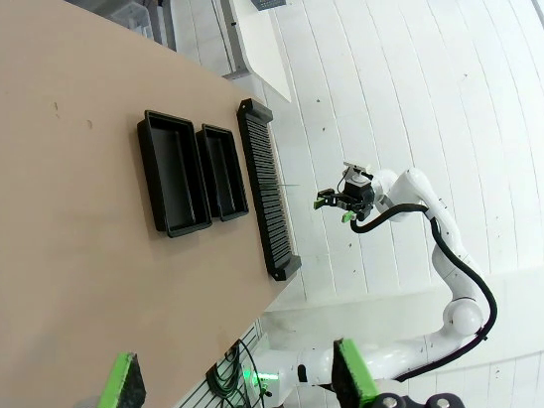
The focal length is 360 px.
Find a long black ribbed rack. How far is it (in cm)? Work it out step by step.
Position in the image: (253, 116)
Opposite edges: (251, 99), (286, 279)
Apparent size = √((286 − 251)² + (279 − 99)²) = 183 px
Actual size ≈ 47.2 cm
Depth = focal length × actual size / apparent size = 360 × 47.2 / 183 = 92.9 cm
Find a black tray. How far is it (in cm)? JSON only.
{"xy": [165, 136], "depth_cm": 56.6}
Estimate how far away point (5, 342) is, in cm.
26.7
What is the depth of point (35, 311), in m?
0.306
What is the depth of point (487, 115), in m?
1.573
